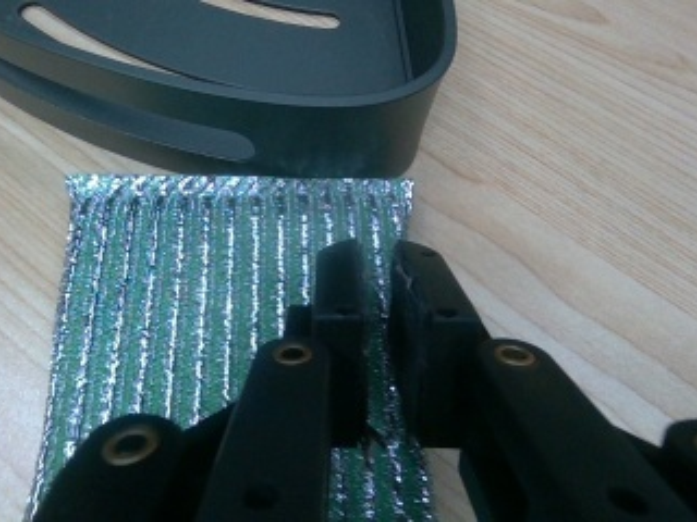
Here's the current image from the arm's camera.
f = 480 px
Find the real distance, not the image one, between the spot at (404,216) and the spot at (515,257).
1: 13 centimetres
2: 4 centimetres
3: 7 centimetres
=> 2
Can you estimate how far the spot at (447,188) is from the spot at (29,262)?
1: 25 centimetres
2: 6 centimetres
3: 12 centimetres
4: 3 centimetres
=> 3
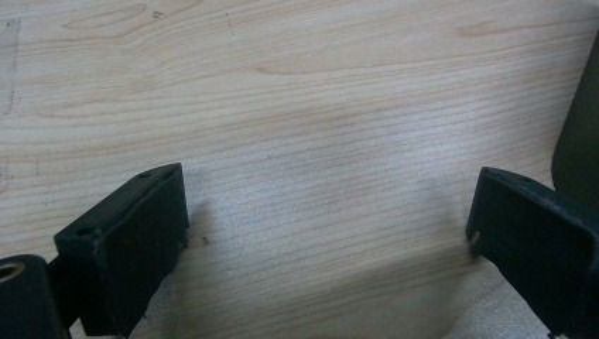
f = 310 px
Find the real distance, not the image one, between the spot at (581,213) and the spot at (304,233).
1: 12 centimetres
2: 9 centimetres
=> 2
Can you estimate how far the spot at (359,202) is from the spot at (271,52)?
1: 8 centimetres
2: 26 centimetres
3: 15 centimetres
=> 1
